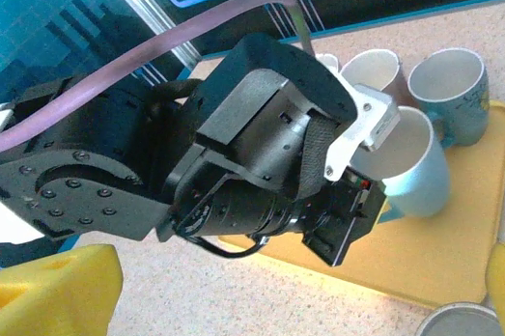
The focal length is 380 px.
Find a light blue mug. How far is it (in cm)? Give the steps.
Position in the image: (448, 84)
Edges: (433, 54), (482, 136)
Size in the image = √((482 − 433)² + (136 − 54)²) = 96 px
Physical size ≈ 11.4 cm
Depth = focal length × physical size / size in the image = 380 × 11.4 / 96 = 45.1 cm
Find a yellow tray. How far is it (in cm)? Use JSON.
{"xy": [427, 263], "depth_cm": 39.8}
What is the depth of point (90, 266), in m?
0.08
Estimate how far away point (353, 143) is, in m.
0.27
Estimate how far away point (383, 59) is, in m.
0.48
